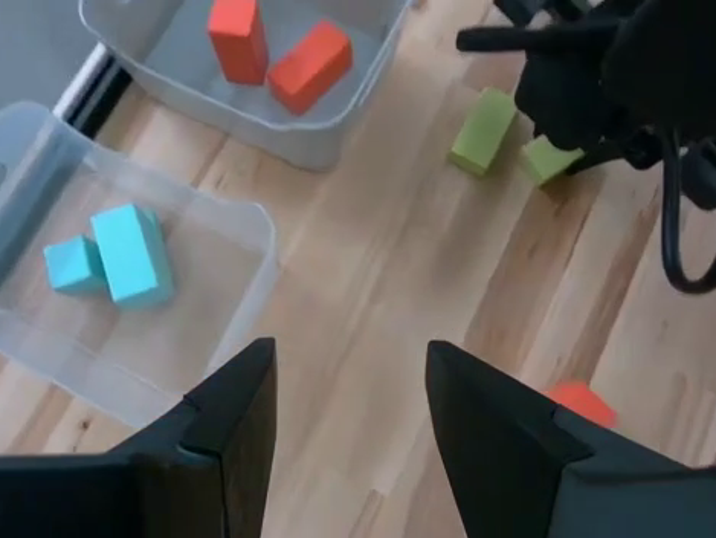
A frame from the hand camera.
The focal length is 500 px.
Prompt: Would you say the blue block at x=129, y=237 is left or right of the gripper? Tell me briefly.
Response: I'm going with left.

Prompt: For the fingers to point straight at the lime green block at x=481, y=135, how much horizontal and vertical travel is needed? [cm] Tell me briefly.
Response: Roughly 10.4 centimetres right and 3.2 centimetres up.

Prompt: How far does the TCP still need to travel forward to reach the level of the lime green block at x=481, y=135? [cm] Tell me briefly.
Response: 27.1 centimetres along the approach axis.

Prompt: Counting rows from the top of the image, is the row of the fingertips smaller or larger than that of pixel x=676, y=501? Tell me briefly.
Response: The row number is smaller for the fingertips.

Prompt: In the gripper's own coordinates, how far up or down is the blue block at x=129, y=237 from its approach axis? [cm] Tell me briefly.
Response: Go 2.6 centimetres down.

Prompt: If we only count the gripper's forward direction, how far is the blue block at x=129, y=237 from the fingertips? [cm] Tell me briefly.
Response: The blue block at x=129, y=237 is 20.4 centimetres ahead.

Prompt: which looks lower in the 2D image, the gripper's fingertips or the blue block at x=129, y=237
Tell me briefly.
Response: The gripper's fingertips are lower in the 2D image.

